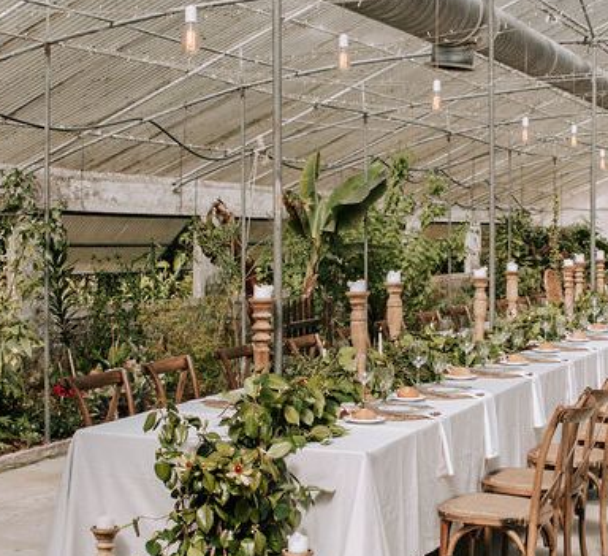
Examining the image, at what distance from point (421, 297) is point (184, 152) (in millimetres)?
5152

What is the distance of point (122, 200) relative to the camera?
14.6 m

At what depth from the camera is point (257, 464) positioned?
3.67 meters

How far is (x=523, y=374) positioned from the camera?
6047 millimetres

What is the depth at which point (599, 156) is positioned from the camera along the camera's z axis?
27299 millimetres

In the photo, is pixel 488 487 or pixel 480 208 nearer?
pixel 488 487

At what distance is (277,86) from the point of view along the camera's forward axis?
5038mm

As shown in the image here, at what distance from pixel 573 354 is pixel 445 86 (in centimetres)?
1089

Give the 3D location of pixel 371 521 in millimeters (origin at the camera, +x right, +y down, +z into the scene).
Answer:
(206, 746, 3716)

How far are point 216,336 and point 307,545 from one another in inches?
242

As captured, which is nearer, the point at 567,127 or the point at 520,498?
the point at 520,498

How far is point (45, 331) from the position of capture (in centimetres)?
790

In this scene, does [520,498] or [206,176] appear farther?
[206,176]

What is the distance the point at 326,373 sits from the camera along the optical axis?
457 cm

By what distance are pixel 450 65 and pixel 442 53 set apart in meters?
0.12

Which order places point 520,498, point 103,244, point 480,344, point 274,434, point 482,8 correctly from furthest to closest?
point 103,244 > point 482,8 > point 480,344 > point 520,498 > point 274,434

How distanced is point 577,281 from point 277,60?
5359 mm

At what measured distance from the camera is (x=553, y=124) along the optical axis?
76.6 ft

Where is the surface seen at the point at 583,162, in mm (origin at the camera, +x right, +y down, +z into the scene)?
(6480, -2679, 28129)

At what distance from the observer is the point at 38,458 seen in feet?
24.9

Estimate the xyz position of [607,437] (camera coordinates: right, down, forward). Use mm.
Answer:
(1338, 705, 5349)

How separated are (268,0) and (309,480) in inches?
312

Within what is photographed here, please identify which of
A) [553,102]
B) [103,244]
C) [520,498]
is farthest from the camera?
[553,102]
